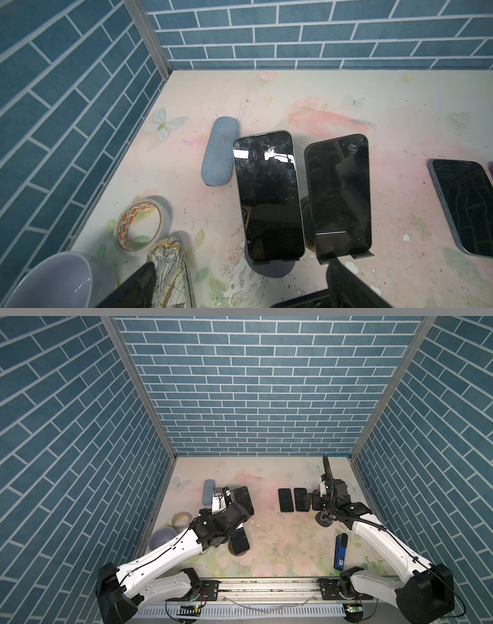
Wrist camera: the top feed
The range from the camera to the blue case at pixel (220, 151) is 34.9 cm.
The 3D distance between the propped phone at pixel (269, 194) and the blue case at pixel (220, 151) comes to 17.2 cm.
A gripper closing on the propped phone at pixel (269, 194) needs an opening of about 6.9 cm.
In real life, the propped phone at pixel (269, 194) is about 14.4 cm long.
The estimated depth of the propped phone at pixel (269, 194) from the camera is 20.5 cm.
